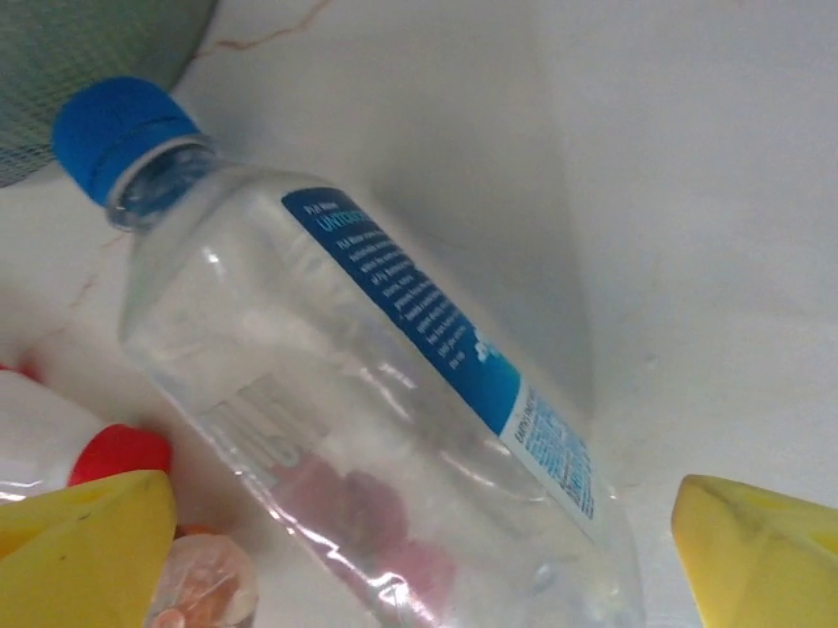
<question>Advance the TCP 0.1 m along its approach direction: would it remain short of the thin brown crack at (225, 45)?</question>
<answer>nope</answer>
<question>alignment move for the thin brown crack at (225, 45) in metres?</question>
<answer>0.053 m to the left; 0.075 m up</answer>
